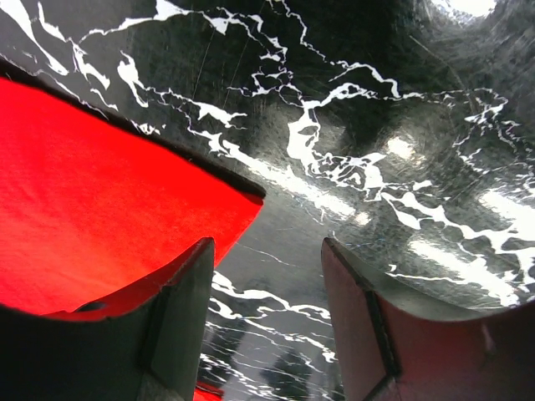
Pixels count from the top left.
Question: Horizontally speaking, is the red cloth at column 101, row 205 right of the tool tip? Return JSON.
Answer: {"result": false}

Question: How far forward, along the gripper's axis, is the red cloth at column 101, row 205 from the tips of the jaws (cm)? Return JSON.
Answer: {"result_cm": 5.0}

